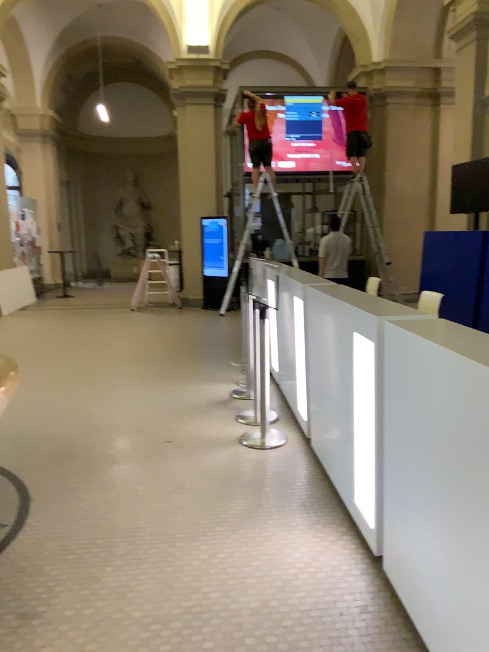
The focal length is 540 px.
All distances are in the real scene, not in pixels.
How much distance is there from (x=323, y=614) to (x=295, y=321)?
2.12 metres

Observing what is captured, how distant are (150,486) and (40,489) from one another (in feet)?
2.11

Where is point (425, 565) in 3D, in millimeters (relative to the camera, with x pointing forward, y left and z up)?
(1839, -612, -822)

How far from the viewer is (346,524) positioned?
2.78 m

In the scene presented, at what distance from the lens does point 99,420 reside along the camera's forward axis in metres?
4.34

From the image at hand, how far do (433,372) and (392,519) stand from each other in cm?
81

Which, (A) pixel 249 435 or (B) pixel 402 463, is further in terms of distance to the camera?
(A) pixel 249 435

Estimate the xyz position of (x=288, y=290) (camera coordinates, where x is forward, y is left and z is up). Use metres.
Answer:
(4.07, -0.32, 0.25)

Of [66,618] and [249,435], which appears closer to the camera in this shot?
[66,618]

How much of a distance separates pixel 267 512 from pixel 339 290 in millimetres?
1258

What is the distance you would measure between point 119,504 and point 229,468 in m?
0.75

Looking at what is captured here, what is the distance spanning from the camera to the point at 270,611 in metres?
2.17

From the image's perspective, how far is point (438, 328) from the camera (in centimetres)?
182

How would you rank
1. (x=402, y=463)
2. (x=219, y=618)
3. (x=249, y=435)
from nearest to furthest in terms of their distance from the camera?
(x=402, y=463)
(x=219, y=618)
(x=249, y=435)

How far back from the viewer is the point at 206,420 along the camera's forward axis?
4.33 meters

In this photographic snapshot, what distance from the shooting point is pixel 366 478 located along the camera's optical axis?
2439mm

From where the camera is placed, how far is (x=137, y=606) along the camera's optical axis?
87.0 inches

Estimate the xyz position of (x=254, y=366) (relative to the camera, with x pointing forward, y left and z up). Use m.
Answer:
(4.27, -0.07, -0.34)

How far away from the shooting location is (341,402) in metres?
2.79

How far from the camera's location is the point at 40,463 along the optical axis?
11.6 feet

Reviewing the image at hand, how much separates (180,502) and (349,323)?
4.62ft

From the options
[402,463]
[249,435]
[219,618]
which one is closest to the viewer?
[402,463]
